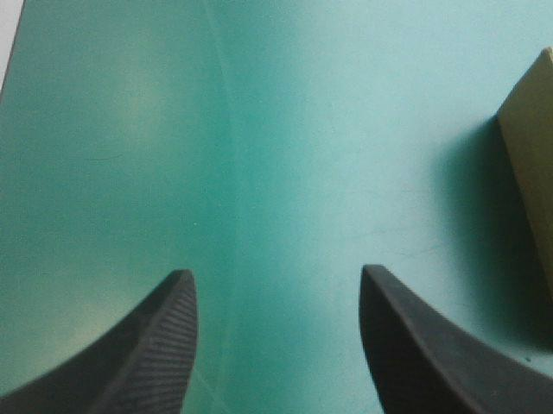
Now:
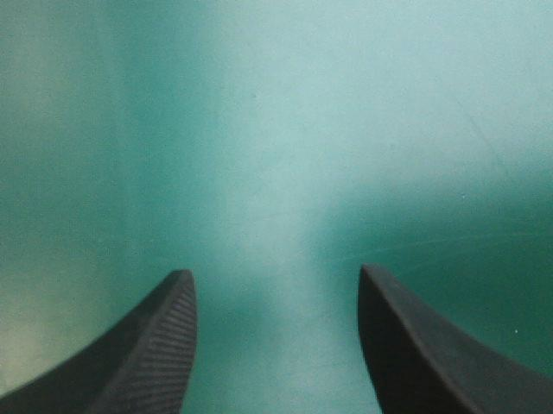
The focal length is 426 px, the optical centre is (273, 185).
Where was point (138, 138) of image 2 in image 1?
[245, 131]
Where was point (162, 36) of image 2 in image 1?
[264, 60]
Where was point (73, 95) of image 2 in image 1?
[203, 101]
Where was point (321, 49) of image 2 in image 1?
[385, 66]
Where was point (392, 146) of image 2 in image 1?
[441, 141]
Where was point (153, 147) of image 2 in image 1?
[255, 138]
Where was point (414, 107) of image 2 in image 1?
[461, 110]
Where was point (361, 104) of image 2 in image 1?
[416, 108]
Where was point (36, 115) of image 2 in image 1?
[178, 115]
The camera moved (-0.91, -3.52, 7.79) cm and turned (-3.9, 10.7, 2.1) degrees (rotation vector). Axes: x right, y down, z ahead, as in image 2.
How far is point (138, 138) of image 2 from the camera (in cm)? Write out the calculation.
In image 1: (245, 131)
Lens distortion: small
Corrected for the turn = (245, 131) rotated by (3.9, -10.7, -2.1) degrees = (160, 102)
Parallax in y = 102 − 138 = -36 px
Pixels from centre = 102 − 185 = -83 px
Depth = (focal length × move down − pixels from centre × move ahead) / parallax = (426 × (-3.52) − (-83) × 7.79) / (-36) = (-1499.52 − (-646.57)) / (-36) = -852.95 / (-36) = 23.7 cm
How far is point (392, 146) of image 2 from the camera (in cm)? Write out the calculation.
In image 1: (441, 141)
Lens distortion: small
Corrected for the turn = (441, 141) rotated by (3.9, -10.7, -2.1) degrees = (353, 110)
Parallax in x = 353 − 392 = -39 px
Pixels from centre = 353 − 273 = 80 px
Depth = (focal length × move right − pixels from centre × move ahead) / parallax = (426 × (-0.91) − 80 × 7.79) / (-39) = (-387.66 − 623.2) / (-39) = -1010.86 / (-39) = 25.9 cm
